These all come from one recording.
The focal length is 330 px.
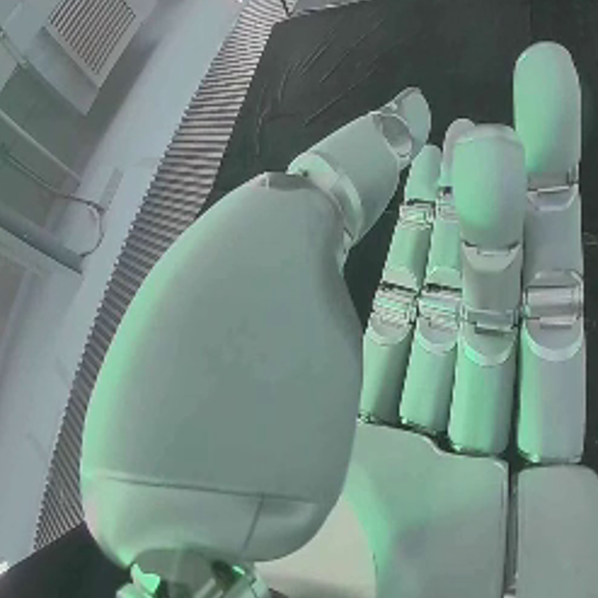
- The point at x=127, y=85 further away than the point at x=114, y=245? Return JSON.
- {"value": true}
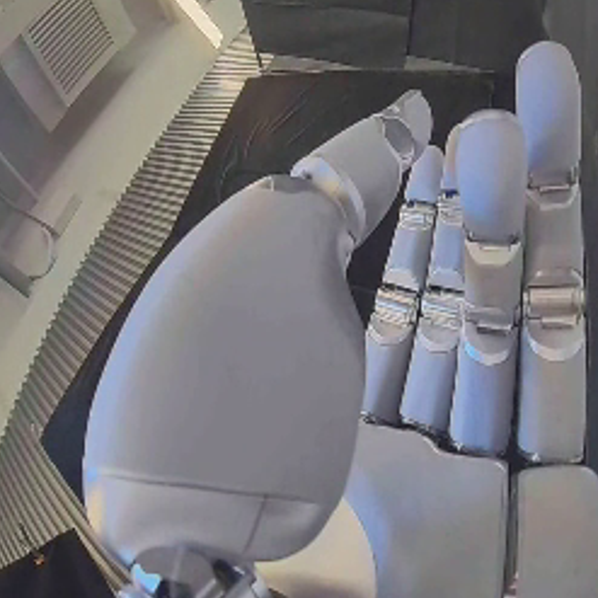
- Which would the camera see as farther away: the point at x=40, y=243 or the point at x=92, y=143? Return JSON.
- {"value": "point at x=92, y=143"}
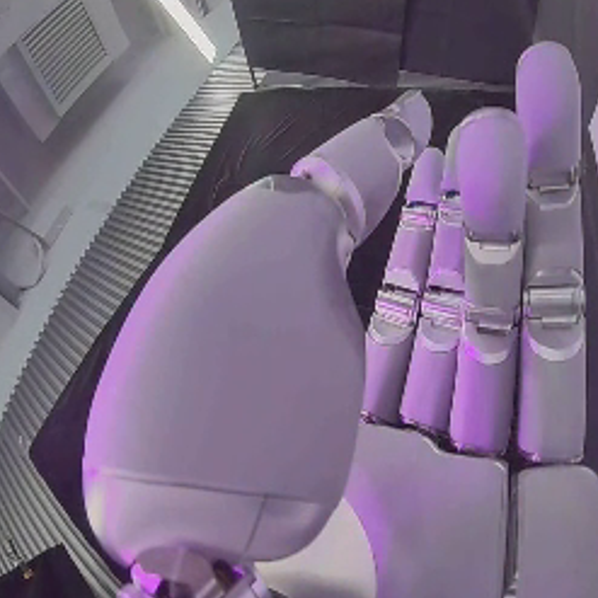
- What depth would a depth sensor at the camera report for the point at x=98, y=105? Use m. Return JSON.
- {"value_m": 2.05}
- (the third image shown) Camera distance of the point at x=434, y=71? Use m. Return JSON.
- {"value_m": 1.12}
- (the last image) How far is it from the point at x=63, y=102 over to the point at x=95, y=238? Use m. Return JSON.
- {"value_m": 1.01}
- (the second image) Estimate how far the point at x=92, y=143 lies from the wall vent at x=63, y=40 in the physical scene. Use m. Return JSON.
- {"value_m": 0.62}
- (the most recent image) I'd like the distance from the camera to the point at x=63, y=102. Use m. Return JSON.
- {"value_m": 1.82}
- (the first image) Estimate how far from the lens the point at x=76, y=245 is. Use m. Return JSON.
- {"value_m": 1.76}
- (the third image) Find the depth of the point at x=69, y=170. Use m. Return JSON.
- {"value_m": 1.86}
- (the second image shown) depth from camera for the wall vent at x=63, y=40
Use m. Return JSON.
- {"value_m": 1.60}
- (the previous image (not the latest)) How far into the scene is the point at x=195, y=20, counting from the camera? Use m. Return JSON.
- {"value_m": 1.85}
